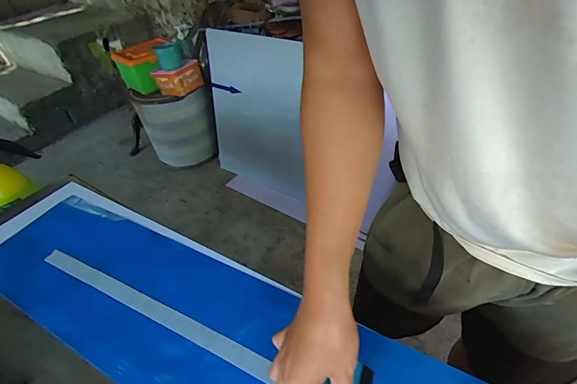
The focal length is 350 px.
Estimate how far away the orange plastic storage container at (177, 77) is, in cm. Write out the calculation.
Opposite edges: (156, 84), (201, 70)
Physical span ~ 23.9 cm
Apparent span = sqrt((201 - 156)**2 + (84 - 70)**2) = 47 px
Depth = focal length * physical span / apparent span = 350 * 23.9 / 47 = 178.0 cm
